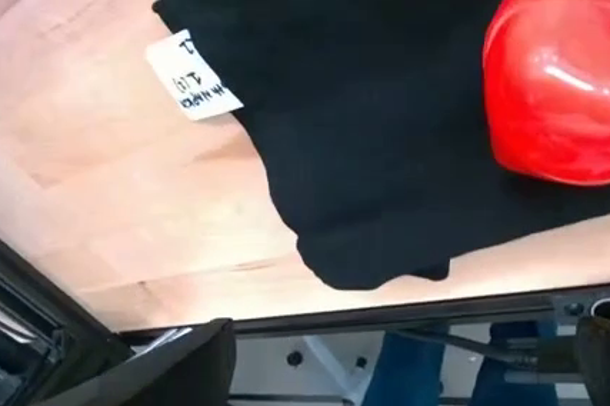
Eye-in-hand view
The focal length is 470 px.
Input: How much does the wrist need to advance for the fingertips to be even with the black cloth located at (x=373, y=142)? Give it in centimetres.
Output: I'd say 8 cm.
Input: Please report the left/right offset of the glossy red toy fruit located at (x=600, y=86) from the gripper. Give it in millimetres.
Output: 43 mm to the right, roughly.
